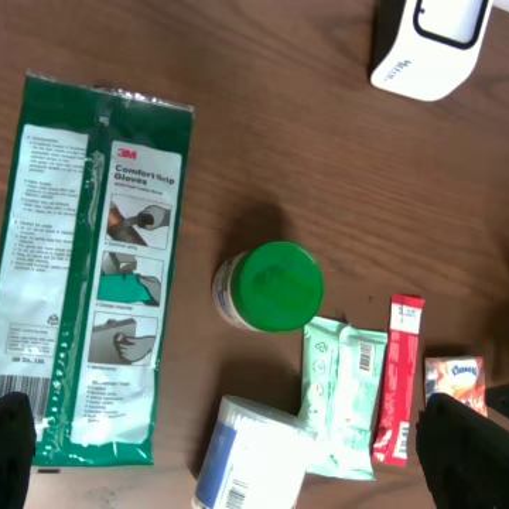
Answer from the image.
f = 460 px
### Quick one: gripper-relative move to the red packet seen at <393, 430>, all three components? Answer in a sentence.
Seen from the gripper's frame, the fingertips reach the red packet seen at <393, 430> by moving 0.155 metres to the right, 0.258 metres down and 0.236 metres forward.

